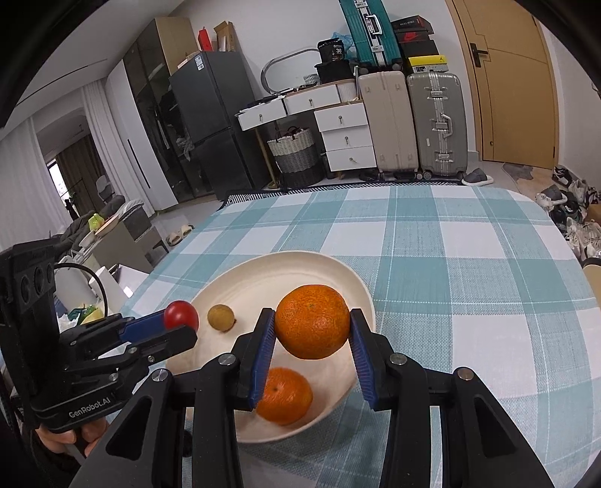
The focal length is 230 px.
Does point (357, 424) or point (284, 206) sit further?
point (284, 206)

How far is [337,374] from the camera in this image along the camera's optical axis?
0.158 metres

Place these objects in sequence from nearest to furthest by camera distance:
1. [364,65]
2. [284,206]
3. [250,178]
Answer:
[284,206] < [364,65] < [250,178]

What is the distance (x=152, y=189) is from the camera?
2788 millimetres

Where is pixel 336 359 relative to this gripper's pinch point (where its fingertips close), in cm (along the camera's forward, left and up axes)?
(3.9, -1.9, -4.2)

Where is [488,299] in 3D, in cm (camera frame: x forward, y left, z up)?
(16.7, -16.6, -3.8)

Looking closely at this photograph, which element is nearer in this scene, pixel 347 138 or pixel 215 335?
pixel 215 335

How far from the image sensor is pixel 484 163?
1.856 m

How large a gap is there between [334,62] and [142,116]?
2.634 m

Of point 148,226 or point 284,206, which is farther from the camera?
point 148,226

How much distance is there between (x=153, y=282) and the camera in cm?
36.5

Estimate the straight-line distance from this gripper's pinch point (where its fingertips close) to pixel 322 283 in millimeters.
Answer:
110

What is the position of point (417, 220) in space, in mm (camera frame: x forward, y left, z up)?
(300, -151, 55)

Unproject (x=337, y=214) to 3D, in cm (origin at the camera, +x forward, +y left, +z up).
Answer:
(36.9, -4.3, 7.2)

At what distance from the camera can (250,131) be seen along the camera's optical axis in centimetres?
203.7

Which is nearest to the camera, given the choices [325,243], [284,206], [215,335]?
[215,335]

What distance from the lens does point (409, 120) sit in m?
1.520

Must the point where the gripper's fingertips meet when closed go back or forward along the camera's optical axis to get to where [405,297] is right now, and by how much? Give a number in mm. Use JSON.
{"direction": "forward", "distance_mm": 74}

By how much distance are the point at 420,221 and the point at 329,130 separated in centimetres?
181.7

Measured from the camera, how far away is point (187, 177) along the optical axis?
8.540 ft

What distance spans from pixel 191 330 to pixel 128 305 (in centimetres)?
32.5

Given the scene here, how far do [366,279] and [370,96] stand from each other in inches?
72.77

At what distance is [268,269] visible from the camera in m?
0.273

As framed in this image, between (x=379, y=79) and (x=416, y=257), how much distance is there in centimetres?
182.5

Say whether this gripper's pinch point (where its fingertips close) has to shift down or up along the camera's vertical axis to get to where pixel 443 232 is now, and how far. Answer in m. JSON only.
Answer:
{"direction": "up", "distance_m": 0.072}

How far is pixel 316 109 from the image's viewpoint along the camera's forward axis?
1677 millimetres

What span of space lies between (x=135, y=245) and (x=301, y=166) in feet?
5.119
